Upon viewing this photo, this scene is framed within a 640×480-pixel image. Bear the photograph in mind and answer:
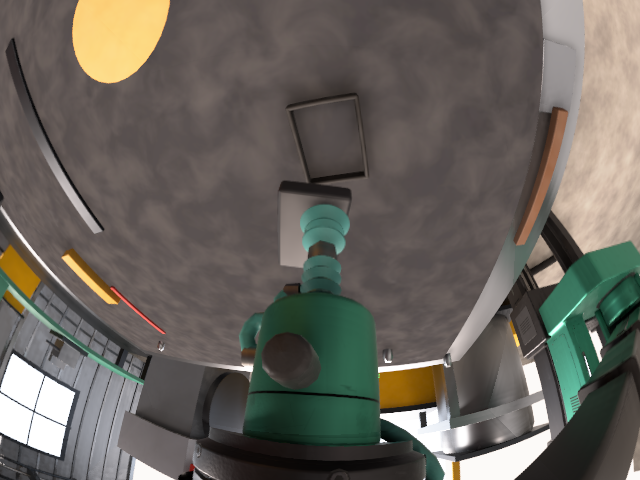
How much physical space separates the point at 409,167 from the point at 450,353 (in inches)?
24.12

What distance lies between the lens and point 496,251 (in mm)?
292

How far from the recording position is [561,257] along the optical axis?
693 mm

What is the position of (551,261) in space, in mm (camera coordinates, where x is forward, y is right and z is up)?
(1421, 1925, -179)

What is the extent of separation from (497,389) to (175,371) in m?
2.11

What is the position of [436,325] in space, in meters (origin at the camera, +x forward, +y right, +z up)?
(0.444, 0.236, -0.173)

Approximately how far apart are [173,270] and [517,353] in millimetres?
1684

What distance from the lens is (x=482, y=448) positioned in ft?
2.35

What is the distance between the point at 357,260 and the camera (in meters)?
0.32

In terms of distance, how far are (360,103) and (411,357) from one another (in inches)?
24.24

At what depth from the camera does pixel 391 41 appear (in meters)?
0.14

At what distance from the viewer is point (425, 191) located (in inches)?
9.37

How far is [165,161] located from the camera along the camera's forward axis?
0.22m

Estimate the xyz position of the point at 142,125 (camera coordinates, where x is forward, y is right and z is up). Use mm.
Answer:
(193, -185, 119)

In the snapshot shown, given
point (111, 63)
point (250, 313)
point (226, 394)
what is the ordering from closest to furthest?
point (111, 63)
point (250, 313)
point (226, 394)

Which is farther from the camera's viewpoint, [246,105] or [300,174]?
[300,174]

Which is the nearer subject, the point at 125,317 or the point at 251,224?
the point at 251,224

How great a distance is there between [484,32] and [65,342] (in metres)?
3.45

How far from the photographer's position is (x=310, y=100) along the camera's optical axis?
18.1 centimetres

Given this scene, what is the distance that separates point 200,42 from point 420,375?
1.93 meters

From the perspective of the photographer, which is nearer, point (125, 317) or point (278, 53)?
point (278, 53)

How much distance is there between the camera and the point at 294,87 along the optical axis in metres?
0.18

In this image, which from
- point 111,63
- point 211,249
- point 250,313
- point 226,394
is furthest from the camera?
point 226,394
